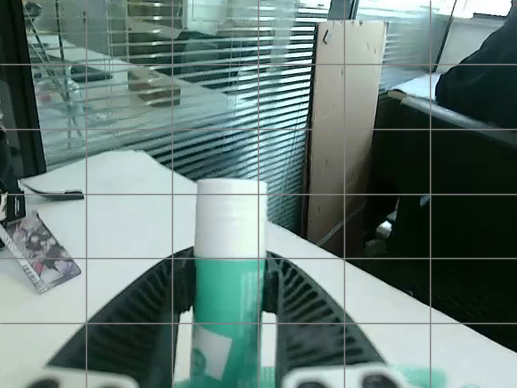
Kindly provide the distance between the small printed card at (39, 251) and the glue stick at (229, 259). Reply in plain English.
Straight-line distance, the small printed card at (39, 251) to the glue stick at (229, 259): 16.8 inches.
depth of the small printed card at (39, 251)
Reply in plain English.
From the lens, the small printed card at (39, 251) is about 18.8 inches away.
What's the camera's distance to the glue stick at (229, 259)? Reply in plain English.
As far as I can tell, the glue stick at (229, 259) is 4.9 inches from the camera.
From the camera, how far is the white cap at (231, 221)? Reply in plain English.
The white cap at (231, 221) is at a depth of 4.9 inches.
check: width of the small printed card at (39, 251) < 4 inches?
Yep.
